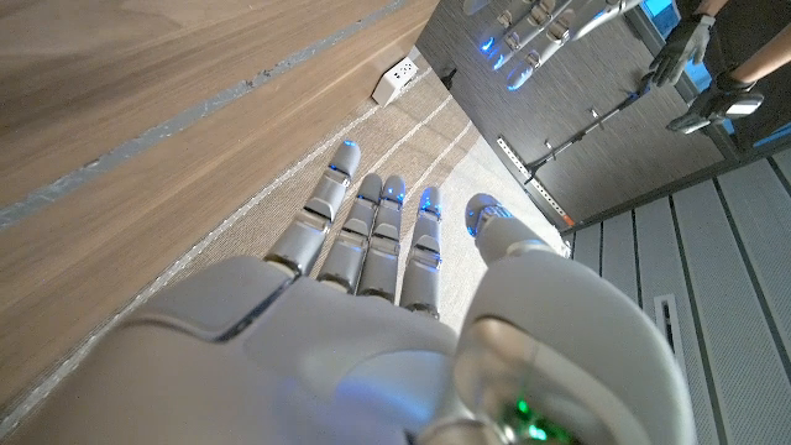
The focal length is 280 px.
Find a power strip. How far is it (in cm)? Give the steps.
Position in the image: (398, 78)
Edge pixels: (375, 101), (413, 62)
Apparent span = sqrt((413 - 375)^2 + (101 - 62)^2) = 54 px
Physical span: about 15.5 cm
Distance = focal length * physical span / apparent span = 280 * 15.5 / 54 = 80.4 cm
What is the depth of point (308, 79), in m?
0.39
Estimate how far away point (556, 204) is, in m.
2.17
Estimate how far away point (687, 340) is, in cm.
116.8
